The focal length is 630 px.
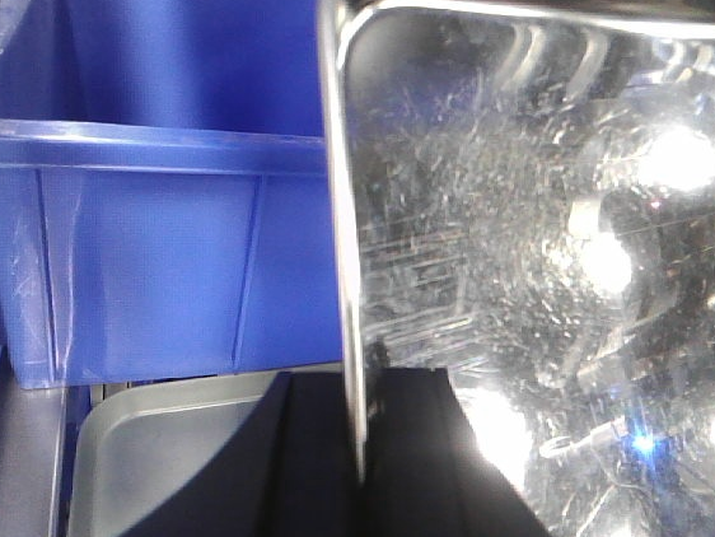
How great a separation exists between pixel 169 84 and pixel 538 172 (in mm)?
559

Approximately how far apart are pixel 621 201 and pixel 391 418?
0.362ft

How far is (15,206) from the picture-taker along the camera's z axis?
296 millimetres

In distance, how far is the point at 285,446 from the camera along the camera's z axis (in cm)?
9.6

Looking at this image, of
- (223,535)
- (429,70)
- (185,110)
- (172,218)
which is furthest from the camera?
(185,110)

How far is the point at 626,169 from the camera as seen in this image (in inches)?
6.91

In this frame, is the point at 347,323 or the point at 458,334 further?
the point at 458,334

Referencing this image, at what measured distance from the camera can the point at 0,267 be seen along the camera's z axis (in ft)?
1.045

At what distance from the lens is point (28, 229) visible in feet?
1.009

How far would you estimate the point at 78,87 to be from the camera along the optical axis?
60.2 cm

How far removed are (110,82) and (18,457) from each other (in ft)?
1.291

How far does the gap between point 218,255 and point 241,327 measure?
0.062 m

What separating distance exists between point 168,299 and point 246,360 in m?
0.076

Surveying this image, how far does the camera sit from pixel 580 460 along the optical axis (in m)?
0.180

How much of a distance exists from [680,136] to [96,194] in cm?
25.3

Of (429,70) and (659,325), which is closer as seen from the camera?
(429,70)

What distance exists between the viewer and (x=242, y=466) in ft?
0.286

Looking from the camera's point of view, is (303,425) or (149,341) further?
(149,341)

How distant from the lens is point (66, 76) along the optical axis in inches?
21.80

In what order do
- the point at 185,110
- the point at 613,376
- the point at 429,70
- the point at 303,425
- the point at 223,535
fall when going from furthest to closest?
1. the point at 185,110
2. the point at 613,376
3. the point at 429,70
4. the point at 303,425
5. the point at 223,535

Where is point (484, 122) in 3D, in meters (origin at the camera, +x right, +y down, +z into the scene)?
(0.032, -0.037, 0.156)

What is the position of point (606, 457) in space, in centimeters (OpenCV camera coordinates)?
(7.0, 5.3, 18.3)

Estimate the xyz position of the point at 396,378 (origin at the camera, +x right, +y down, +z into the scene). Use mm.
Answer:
(7, 19, 112)
